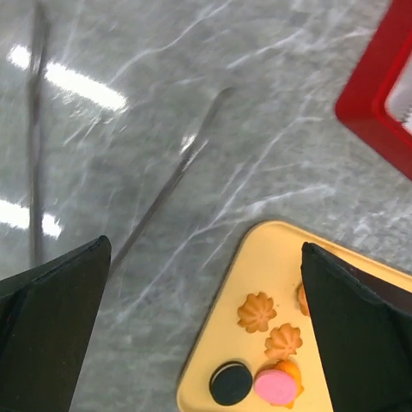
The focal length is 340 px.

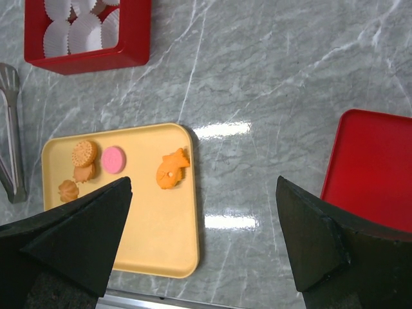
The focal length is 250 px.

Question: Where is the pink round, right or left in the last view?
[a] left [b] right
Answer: a

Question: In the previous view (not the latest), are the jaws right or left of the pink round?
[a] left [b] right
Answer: a

